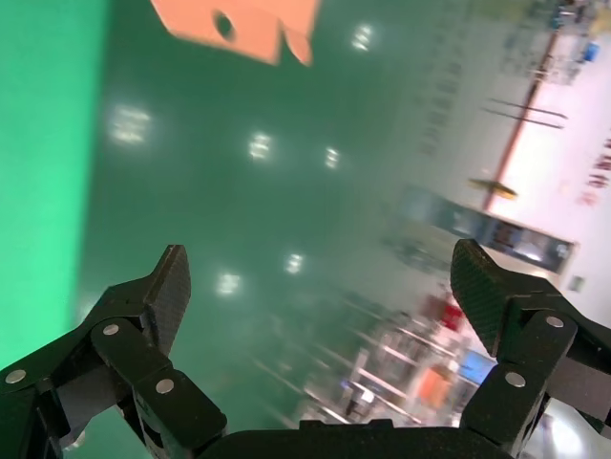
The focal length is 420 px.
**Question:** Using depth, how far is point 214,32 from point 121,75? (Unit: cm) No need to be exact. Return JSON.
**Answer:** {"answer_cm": 11}

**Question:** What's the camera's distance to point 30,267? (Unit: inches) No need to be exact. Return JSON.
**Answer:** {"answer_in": 13}

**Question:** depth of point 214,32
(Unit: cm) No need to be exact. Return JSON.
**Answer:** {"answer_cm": 40}

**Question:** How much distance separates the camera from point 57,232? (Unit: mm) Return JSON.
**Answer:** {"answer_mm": 340}

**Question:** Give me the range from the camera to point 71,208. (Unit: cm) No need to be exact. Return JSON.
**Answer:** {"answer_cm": 34}

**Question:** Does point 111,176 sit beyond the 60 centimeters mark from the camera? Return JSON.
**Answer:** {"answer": false}

